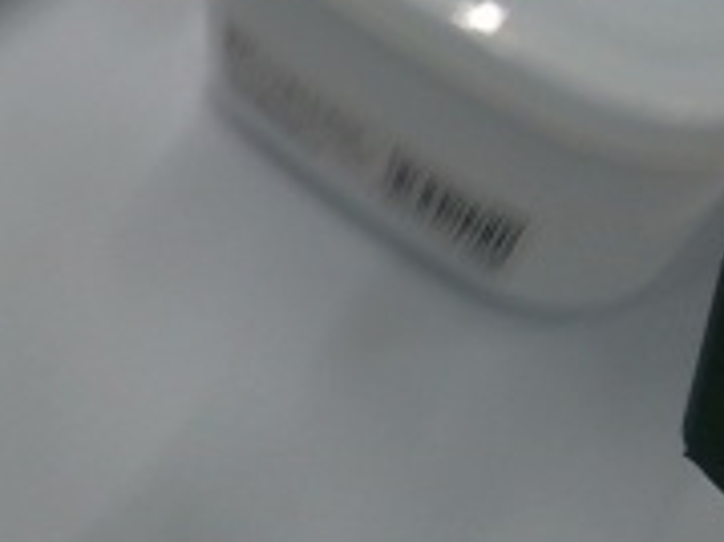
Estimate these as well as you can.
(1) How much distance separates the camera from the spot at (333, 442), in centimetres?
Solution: 15.9 cm
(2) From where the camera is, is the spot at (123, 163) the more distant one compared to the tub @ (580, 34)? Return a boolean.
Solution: True
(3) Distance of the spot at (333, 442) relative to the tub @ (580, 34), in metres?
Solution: 0.079 m
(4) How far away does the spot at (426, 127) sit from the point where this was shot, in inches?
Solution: 5.8 in
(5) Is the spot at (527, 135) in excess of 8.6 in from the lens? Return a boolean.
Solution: False
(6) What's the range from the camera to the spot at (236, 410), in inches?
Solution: 6.3 in
